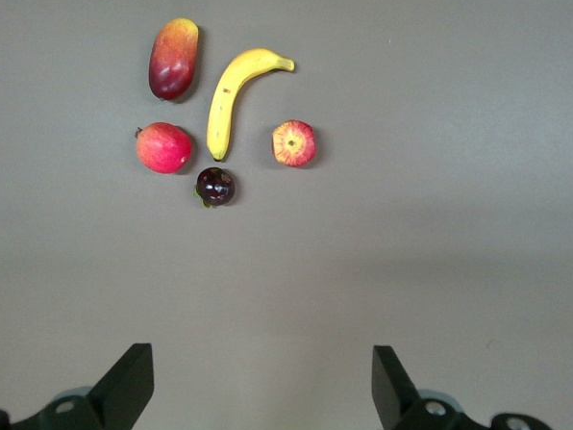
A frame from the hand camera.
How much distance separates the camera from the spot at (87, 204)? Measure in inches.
Around 25.0 in
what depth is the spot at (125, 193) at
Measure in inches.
Around 24.8 in
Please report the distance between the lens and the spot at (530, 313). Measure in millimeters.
Around 620 mm
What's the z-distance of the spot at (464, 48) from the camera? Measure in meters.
Around 0.572 m
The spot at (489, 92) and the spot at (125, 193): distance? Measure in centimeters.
Around 61.0 cm
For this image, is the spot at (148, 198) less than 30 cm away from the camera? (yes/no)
No
